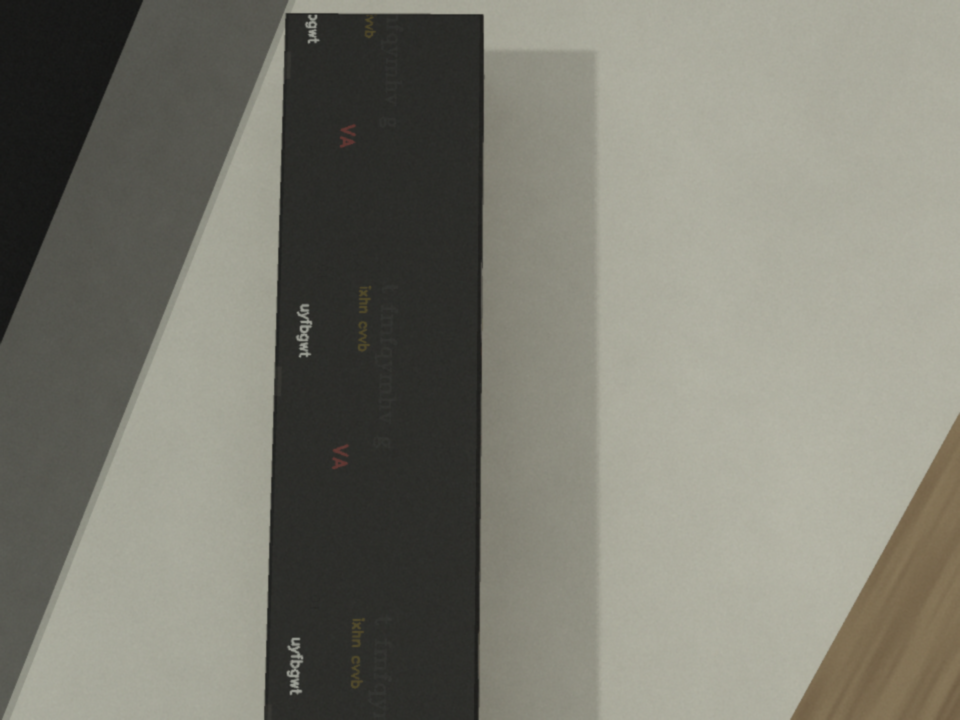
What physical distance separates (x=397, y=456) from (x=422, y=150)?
0.216 feet

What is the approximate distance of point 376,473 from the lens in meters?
0.50

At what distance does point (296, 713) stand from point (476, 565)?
0.05 m

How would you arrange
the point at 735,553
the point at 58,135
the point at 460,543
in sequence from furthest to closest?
the point at 58,135, the point at 735,553, the point at 460,543

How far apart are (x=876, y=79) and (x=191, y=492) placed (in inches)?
7.10

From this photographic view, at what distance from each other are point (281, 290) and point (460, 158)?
0.05m

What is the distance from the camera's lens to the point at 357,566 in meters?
0.50

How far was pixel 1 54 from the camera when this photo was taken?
3.775 feet

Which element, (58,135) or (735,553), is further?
(58,135)

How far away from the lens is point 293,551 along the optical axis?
1.639ft

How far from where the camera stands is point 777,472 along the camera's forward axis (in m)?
0.54

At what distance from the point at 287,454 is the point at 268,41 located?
0.87m

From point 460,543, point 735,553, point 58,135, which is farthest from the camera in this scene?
point 58,135

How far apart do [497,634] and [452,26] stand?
130 millimetres

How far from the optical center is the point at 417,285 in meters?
0.51

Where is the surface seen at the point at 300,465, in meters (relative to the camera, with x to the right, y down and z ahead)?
(-0.036, 0.021, 0.504)

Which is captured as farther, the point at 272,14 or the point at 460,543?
the point at 272,14

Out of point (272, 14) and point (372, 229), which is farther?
point (272, 14)

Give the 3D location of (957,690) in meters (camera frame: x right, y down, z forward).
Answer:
(0.101, 0.070, 0.529)

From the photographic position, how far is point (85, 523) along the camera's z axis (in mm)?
541

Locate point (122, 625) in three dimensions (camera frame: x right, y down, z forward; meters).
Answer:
(-0.077, 0.057, 0.534)

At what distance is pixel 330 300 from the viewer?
1.684 ft

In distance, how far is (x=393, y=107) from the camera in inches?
20.64
